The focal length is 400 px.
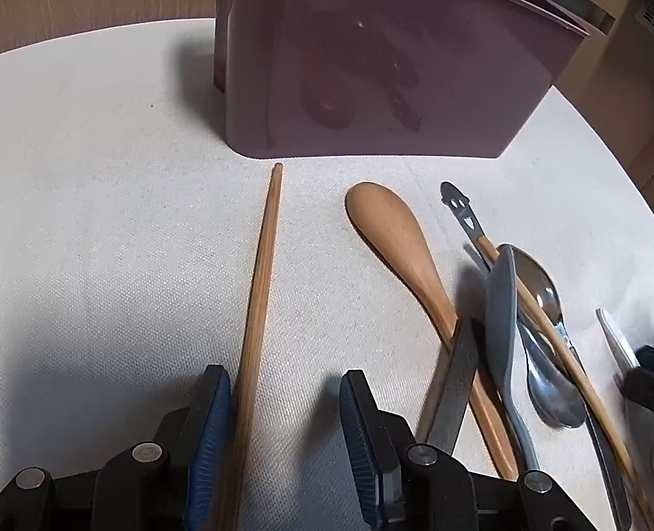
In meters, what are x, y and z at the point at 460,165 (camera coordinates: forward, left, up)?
(0.217, -0.078, 0.058)

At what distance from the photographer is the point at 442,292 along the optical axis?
0.516ft

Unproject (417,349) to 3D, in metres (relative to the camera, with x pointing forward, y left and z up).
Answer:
(0.146, -0.035, -0.032)

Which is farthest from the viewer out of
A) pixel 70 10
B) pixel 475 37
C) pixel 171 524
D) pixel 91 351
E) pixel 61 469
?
pixel 70 10

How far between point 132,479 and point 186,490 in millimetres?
11

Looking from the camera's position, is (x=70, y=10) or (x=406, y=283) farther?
(x=70, y=10)

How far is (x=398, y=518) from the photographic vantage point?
67mm

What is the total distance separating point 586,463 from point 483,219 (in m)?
0.134

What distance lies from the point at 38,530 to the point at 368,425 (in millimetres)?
77

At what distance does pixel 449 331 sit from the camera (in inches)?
5.88

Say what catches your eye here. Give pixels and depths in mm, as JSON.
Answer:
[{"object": "wooden chopstick", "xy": [257, 278], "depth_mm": 145}, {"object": "maroon utensil holder", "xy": [378, 54], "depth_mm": 143}, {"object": "white cloth", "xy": [56, 226], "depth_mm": 133}, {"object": "wooden spoon", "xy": [390, 226], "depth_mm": 167}]

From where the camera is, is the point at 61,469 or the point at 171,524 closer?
the point at 171,524

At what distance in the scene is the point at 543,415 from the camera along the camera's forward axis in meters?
0.144

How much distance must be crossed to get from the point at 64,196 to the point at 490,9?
199 mm

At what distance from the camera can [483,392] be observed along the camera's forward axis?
13.8cm

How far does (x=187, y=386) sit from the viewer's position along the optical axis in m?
0.117

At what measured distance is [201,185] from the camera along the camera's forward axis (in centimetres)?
16.2

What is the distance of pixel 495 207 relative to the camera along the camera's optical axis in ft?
0.675
